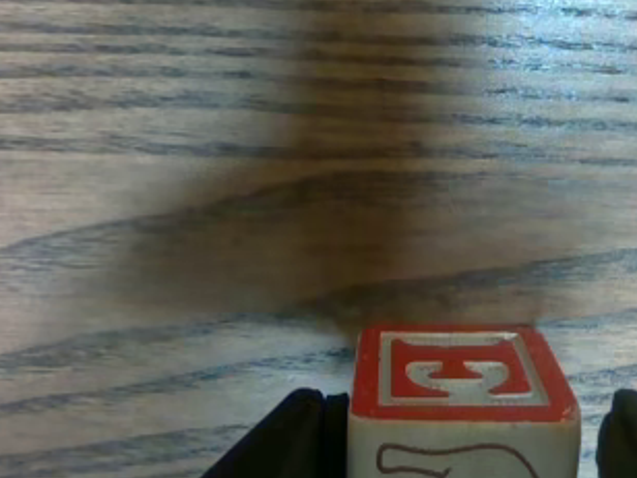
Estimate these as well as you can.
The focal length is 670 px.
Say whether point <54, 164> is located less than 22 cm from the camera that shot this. yes
